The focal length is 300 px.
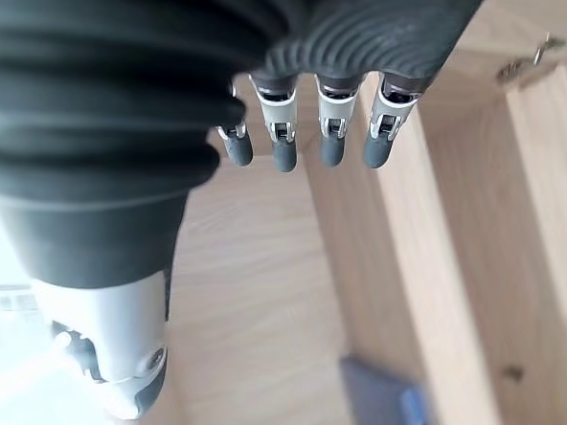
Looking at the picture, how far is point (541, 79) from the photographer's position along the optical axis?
0.603 metres

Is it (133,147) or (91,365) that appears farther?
(91,365)

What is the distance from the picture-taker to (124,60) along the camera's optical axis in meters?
0.045

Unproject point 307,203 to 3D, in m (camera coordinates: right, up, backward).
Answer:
(0.055, 0.021, -0.699)

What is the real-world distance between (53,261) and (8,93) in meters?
0.034

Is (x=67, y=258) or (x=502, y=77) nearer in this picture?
(x=67, y=258)

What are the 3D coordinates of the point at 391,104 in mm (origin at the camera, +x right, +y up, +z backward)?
(48, 48, -142)

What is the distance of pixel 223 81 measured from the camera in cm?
6.2

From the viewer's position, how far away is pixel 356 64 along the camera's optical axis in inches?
3.39

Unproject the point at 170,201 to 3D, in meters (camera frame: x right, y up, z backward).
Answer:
(-0.026, 0.003, -0.069)

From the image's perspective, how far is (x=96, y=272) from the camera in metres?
0.068

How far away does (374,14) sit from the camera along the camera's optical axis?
6.8 centimetres

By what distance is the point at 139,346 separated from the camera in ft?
0.291

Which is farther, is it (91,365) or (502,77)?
(502,77)

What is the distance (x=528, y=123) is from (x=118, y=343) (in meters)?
0.798

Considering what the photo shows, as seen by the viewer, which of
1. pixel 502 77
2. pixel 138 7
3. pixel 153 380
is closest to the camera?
pixel 138 7

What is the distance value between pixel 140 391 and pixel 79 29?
0.099 meters

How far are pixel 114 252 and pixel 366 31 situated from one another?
0.075 metres

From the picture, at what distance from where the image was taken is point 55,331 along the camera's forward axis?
0.077m

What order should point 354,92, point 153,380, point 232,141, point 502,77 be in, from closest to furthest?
point 153,380
point 354,92
point 232,141
point 502,77

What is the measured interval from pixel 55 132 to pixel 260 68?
1.71 inches

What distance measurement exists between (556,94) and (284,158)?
657 mm

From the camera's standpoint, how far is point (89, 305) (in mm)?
70
